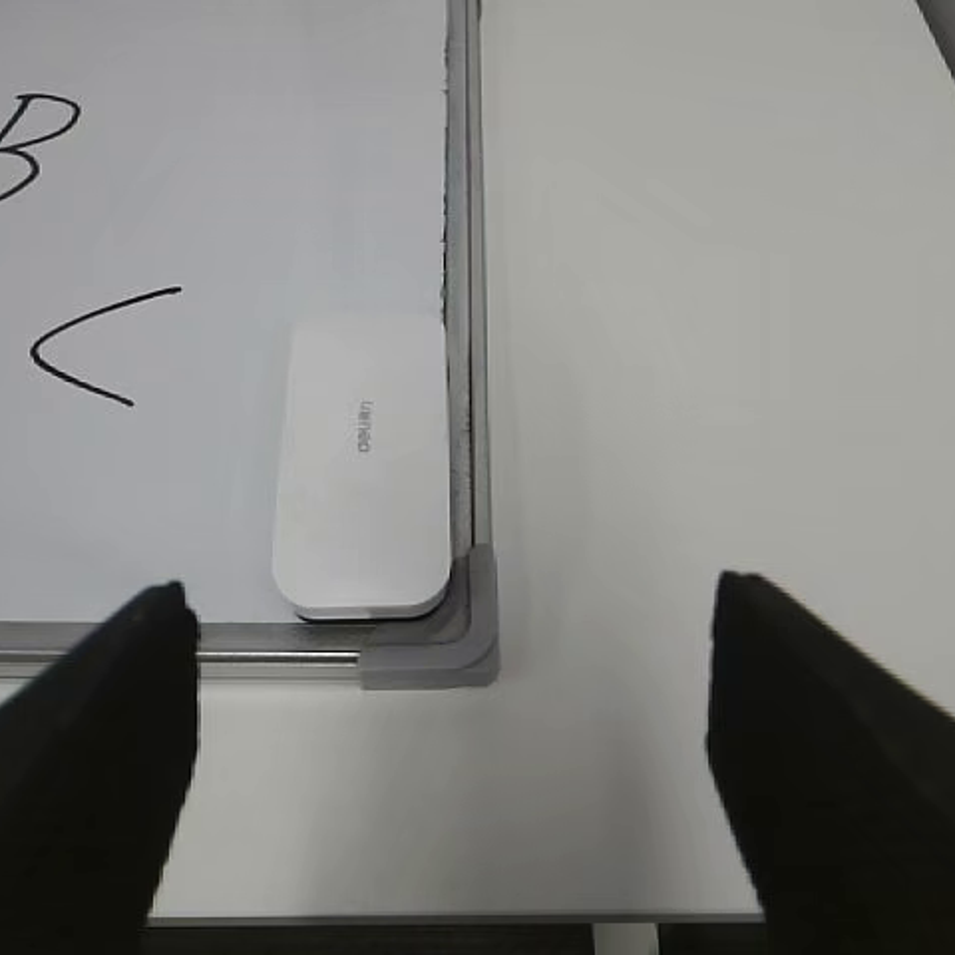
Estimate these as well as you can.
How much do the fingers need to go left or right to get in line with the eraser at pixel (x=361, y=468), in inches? From here, 1.1 in left.
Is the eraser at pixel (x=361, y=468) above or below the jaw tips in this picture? The eraser at pixel (x=361, y=468) appears above the jaw tips in the picture.
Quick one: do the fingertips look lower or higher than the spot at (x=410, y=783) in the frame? The fingertips are higher in the frame.
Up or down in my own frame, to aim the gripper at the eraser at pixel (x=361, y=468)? It's down in the gripper's frame.
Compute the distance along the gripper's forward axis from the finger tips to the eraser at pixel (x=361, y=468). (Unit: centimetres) Around 22.0 cm to go.
